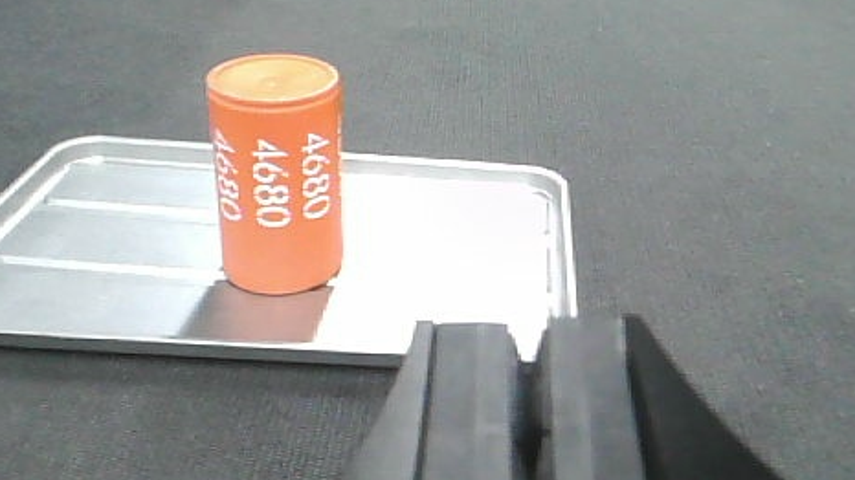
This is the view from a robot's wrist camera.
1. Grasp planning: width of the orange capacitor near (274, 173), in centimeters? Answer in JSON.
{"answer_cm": 4.4}
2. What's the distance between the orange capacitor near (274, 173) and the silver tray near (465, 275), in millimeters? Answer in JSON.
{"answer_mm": 87}
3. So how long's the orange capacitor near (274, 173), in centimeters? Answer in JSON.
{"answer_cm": 9.0}
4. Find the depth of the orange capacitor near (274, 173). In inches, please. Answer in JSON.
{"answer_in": 12.7}
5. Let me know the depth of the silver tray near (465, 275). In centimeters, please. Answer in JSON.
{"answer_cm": 36.1}
